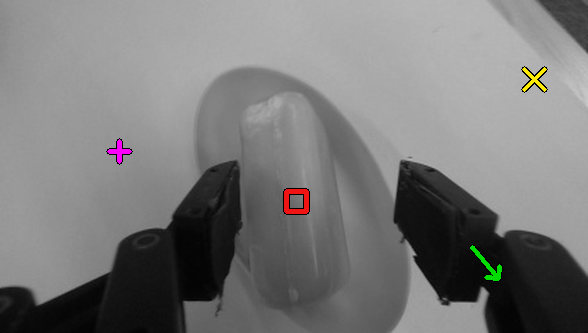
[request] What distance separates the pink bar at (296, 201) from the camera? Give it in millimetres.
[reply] About 105 millimetres.
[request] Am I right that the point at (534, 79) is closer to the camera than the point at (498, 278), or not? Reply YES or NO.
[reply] NO.
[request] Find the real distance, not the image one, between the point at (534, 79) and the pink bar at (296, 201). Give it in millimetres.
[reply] About 211 millimetres.
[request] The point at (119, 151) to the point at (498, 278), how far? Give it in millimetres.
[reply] About 198 millimetres.
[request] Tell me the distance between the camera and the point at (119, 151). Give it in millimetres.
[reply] About 187 millimetres.
